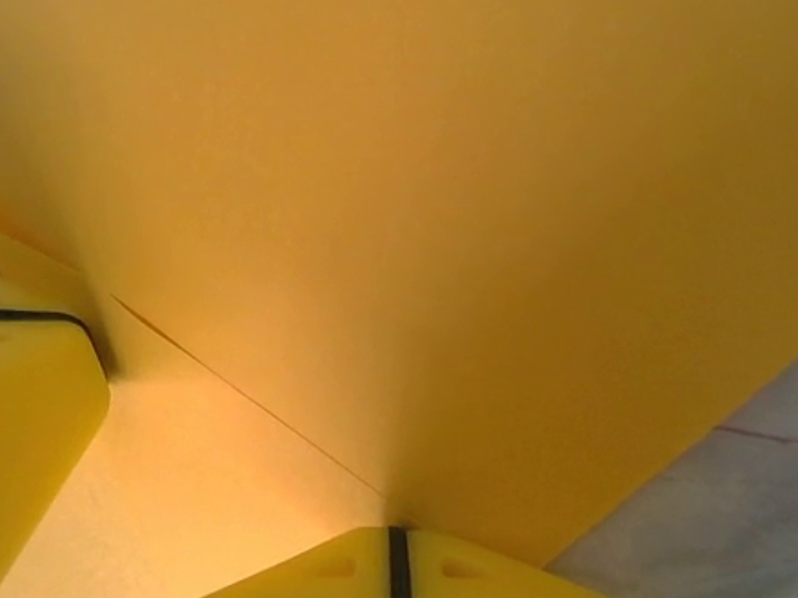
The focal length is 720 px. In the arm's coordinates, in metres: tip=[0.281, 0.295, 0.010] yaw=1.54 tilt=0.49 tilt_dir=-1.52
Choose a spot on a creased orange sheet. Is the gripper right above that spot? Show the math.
Creased orange sheet: pixel (491, 162)
Going straight down, the gripper lands at: (407, 559)
Offset right in the image ≈ 0.009 m
Offset up in the image ≈ 0.055 m
Image right, in the arm's axes = (cos(yaw), sin(yaw)) = (cos(1.54), sin(1.54)) = (0.031, 1.000)
Image up, in the arm's axes = (-sin(yaw), cos(yaw)) = (-1.000, 0.031)
Move = offset right * image right + offset up * image up = 0.009 * (0.031, 1.000) + 0.055 * (-1.000, 0.031) = (-0.055, 0.011) m
Target = tip + move = (0.281, 0.295) + (-0.055, 0.011) = (0.226, 0.306) m
Distance to move = sqrt((-0.055)^2 + 0.011^2) = 0.056 m
Lined up (within 0.02 m)? 0.056 >= 0.02, so no
